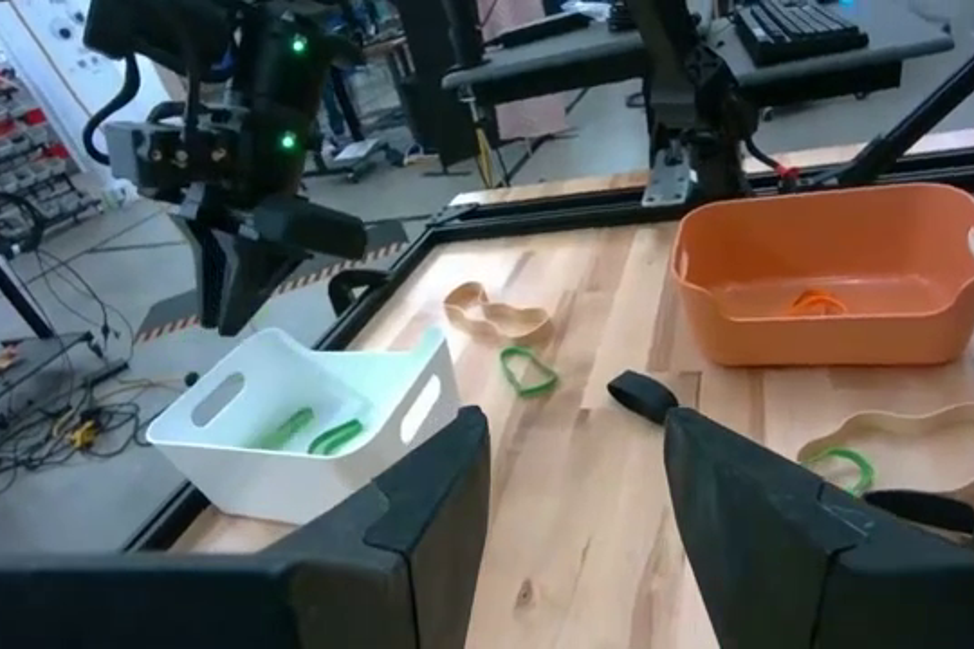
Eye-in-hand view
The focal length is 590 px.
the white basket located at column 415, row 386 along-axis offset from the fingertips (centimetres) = 25.1
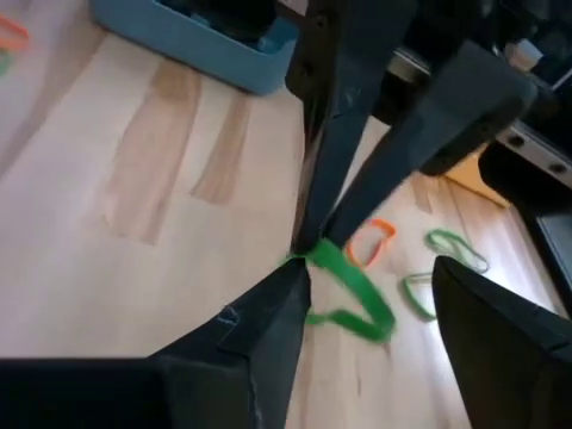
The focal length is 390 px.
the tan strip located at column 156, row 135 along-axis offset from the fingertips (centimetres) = 20.1
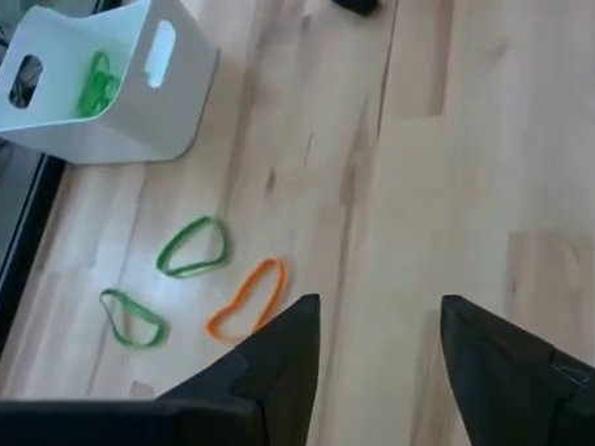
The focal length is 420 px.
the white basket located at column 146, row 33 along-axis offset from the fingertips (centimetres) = 25.4
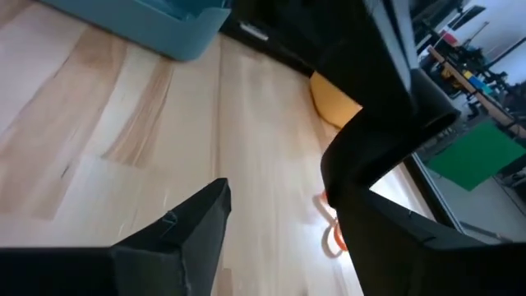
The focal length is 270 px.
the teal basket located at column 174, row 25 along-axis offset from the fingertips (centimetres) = 19.3
